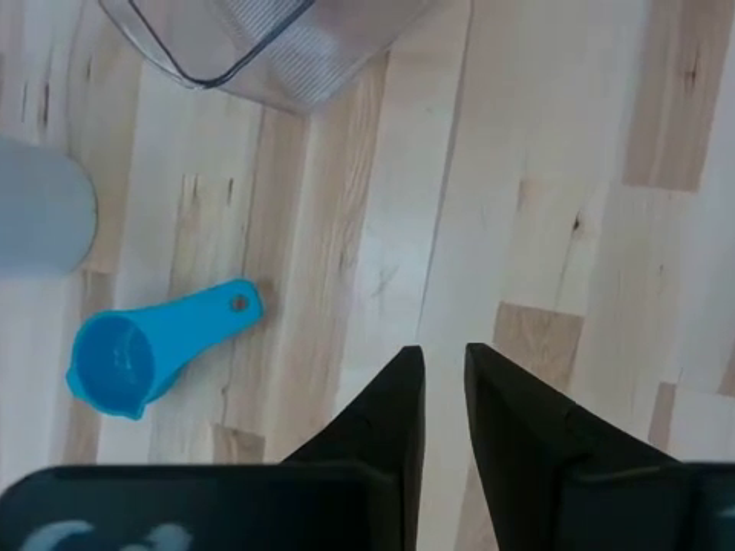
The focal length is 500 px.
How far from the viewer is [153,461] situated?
35.4 cm

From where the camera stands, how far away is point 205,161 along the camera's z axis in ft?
1.097

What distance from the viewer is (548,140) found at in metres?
0.267

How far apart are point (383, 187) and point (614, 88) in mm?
137

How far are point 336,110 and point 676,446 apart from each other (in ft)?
0.884

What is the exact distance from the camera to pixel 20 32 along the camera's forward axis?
0.379 meters

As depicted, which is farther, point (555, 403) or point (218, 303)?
point (218, 303)

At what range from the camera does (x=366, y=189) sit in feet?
0.985

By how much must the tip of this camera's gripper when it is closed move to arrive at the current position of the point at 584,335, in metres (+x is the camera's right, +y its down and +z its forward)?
(0.102, 0.013, 0.155)

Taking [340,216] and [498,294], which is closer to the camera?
[498,294]

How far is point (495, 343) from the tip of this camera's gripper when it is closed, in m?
0.180

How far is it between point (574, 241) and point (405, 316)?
0.344 feet

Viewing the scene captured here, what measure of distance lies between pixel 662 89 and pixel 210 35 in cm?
27.6

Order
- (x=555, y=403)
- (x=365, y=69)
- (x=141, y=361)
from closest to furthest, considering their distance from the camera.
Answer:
(x=555, y=403)
(x=365, y=69)
(x=141, y=361)

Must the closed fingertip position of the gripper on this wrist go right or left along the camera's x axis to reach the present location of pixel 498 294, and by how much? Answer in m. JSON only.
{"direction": "right", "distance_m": 0.058}

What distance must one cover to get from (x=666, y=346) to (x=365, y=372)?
0.169 meters

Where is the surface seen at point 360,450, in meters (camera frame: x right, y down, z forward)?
(-0.001, 0.022, 0.061)

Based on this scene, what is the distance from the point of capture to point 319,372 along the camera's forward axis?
1.026 ft

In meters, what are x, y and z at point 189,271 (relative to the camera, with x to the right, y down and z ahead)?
(-0.119, -0.002, 0.340)

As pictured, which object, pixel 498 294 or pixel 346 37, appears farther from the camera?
pixel 346 37

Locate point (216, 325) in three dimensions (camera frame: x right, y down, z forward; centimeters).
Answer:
(-9.0, 3.0, 30.3)

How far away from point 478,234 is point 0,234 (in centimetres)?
28.1

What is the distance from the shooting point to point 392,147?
0.295 meters

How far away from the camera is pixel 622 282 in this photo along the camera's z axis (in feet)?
0.843

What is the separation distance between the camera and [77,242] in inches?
13.95

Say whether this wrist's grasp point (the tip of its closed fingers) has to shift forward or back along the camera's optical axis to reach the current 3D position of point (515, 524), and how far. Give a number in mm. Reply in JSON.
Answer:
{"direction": "back", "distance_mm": 35}

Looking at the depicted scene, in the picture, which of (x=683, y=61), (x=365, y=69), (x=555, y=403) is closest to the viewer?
(x=555, y=403)
